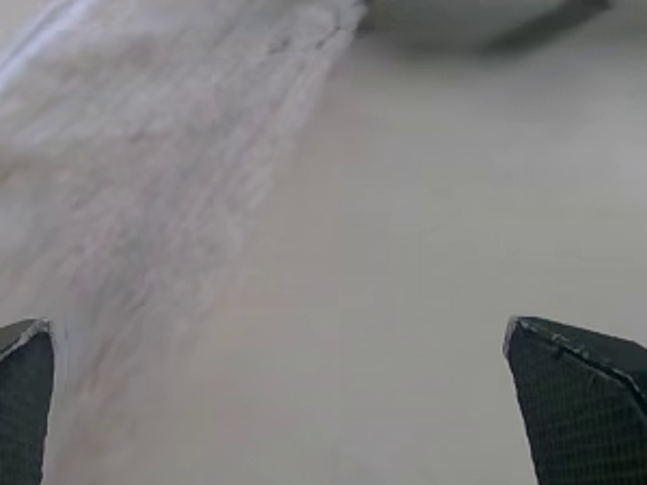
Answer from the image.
the spot at (251, 80) observed depth (centimetres): 25
the spot at (253, 108) depth (centimetres): 24
the spot at (175, 410) observed depth (centimetres): 16
lens-to-spot at (147, 255) distance (centimetres): 19
